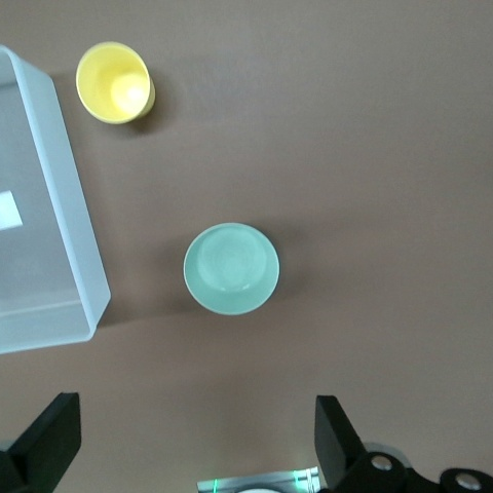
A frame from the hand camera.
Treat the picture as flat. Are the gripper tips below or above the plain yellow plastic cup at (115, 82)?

Below.

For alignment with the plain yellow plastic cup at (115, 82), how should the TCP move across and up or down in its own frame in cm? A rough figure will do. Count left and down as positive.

[+12, -24]

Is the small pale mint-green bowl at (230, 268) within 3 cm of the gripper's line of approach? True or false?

True.

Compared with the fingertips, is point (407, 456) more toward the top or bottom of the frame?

Bottom.

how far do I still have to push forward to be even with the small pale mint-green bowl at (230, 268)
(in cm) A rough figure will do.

39

